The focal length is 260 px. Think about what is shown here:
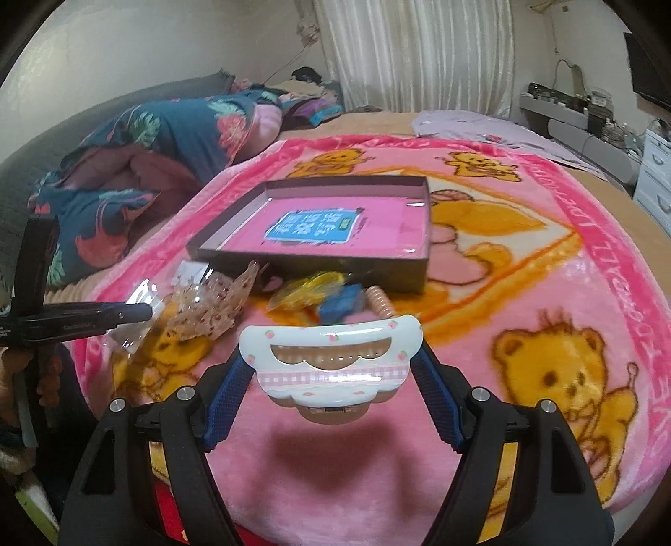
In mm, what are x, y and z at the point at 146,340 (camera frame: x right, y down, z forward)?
(-208, 72, 227)

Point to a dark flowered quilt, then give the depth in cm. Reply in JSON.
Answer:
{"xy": [139, 151], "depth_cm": 48.0}

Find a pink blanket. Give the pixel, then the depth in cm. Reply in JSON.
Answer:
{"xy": [545, 261], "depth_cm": 23.9}

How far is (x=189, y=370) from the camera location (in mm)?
194

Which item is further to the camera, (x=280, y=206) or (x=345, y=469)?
(x=280, y=206)

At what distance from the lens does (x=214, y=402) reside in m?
0.07

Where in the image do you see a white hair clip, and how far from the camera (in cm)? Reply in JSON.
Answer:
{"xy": [331, 361], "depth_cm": 9.6}

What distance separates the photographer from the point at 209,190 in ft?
1.85

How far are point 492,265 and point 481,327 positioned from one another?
9.6cm

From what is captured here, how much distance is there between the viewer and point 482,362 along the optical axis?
6.59 inches

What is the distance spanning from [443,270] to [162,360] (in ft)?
1.01

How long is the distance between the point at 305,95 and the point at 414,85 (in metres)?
1.15

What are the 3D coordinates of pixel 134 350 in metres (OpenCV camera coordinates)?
(-0.205, 0.077, 0.200)

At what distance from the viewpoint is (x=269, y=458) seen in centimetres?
14.0

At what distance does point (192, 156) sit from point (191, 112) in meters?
0.13

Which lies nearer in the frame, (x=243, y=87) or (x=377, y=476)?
(x=377, y=476)

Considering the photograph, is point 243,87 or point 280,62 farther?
point 280,62

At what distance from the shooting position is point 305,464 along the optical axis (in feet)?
0.44

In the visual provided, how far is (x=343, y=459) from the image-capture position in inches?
5.29

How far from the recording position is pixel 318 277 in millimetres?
238
